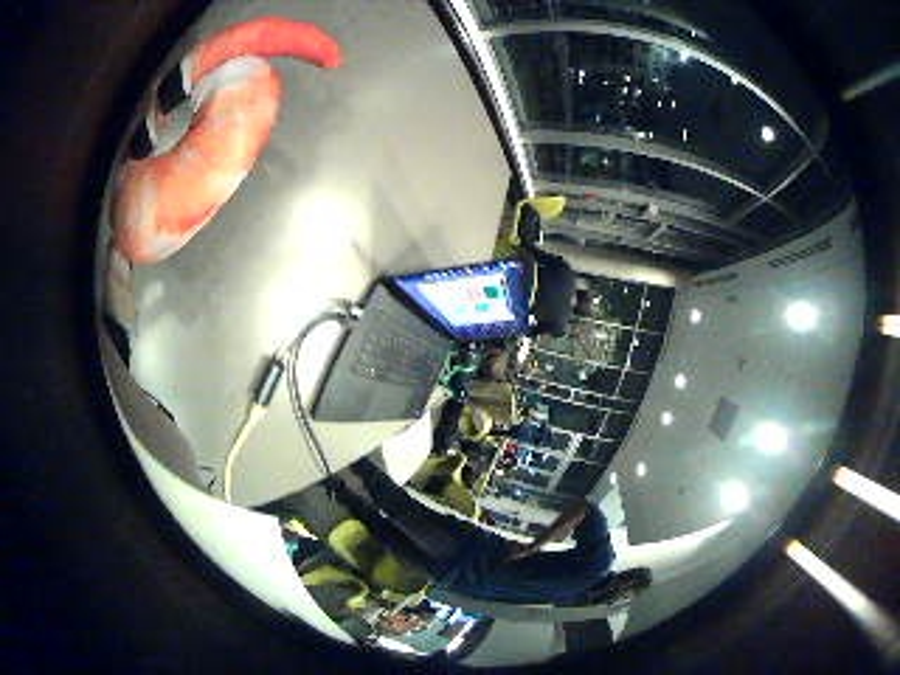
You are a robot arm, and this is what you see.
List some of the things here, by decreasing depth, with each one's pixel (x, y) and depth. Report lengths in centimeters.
yellow chair: [547, 209]; 192.0 cm
black laptop: [386, 367]; 35.9 cm

